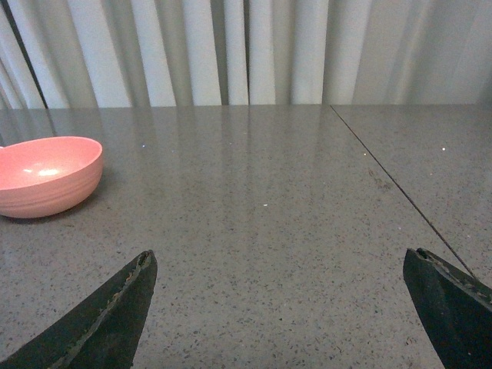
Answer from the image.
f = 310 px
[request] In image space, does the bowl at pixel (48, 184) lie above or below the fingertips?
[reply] In the photo, the bowl at pixel (48, 184) is above the fingertips.
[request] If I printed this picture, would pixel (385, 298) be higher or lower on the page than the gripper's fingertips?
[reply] In the picture, pixel (385, 298) appears lower than the gripper's fingertips.
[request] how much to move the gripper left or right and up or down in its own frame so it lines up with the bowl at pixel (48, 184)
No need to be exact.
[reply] You'd move 19 cm left and 7 cm down.
